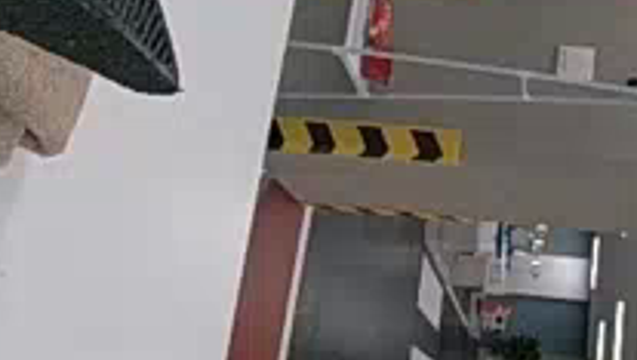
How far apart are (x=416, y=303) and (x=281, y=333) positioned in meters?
3.806

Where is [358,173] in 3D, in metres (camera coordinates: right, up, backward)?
(0.163, 0.020, -2.633)

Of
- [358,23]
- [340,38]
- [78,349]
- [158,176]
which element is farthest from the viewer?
[340,38]

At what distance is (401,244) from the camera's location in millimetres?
5713

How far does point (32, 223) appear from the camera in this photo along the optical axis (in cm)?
39.1

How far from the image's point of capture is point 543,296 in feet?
44.321

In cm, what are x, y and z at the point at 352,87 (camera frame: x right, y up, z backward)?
(12.7, 31.8, -239.7)

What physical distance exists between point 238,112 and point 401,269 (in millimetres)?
5313

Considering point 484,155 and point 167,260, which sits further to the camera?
point 484,155

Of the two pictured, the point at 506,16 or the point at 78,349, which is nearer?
the point at 78,349

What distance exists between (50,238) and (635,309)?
9.737m

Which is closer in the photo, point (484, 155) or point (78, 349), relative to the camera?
point (78, 349)

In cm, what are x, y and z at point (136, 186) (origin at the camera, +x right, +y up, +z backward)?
(-12.0, -0.6, -48.4)

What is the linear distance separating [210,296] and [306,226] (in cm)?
272.5

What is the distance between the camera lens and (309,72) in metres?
2.473

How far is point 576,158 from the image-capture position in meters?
2.115

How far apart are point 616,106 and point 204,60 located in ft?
6.258

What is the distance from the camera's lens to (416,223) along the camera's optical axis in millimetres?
6316

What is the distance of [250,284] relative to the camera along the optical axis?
2.730 m

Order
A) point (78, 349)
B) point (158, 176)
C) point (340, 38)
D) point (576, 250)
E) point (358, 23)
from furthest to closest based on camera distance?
point (576, 250) → point (340, 38) → point (358, 23) → point (158, 176) → point (78, 349)

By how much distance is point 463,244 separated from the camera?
681.8 centimetres

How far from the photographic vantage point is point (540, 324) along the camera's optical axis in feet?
45.233

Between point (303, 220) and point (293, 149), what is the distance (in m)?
0.850
